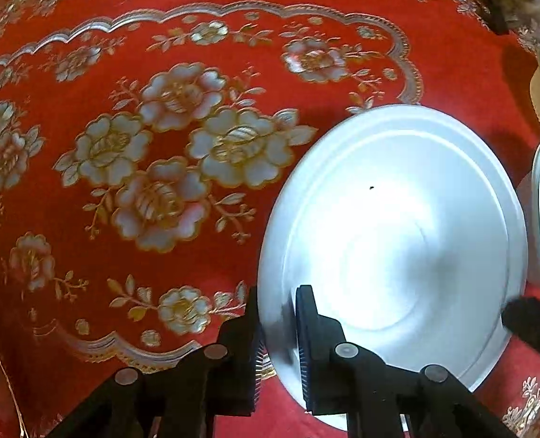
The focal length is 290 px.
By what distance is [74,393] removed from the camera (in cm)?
14.3

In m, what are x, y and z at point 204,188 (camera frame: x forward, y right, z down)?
(0.169, -0.039, -0.018)

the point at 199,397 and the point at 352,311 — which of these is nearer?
the point at 199,397

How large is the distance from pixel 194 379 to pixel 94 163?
162 millimetres

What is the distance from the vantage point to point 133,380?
6.6cm

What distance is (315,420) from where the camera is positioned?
0.484ft

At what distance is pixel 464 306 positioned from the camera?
13.7cm

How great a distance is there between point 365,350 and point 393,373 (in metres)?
0.01

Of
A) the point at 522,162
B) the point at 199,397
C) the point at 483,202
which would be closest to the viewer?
the point at 199,397

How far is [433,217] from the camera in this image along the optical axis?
5.85 inches

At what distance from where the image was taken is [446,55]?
0.20m

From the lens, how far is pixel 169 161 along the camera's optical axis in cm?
17.1

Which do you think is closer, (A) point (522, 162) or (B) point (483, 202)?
(B) point (483, 202)

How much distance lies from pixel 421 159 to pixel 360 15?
0.536ft

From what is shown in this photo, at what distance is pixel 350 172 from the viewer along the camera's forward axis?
0.13 metres

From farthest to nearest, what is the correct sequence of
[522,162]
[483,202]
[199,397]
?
[522,162] > [483,202] > [199,397]

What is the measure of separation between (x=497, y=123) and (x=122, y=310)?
1.053 feet

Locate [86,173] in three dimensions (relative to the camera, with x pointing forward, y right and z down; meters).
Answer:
(0.168, -0.124, -0.030)

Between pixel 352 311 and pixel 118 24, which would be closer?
pixel 352 311

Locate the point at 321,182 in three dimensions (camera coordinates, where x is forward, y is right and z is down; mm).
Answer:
(112, 20, -14)

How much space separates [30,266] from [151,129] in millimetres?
133

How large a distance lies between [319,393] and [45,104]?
270 mm

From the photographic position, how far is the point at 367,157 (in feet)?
0.41
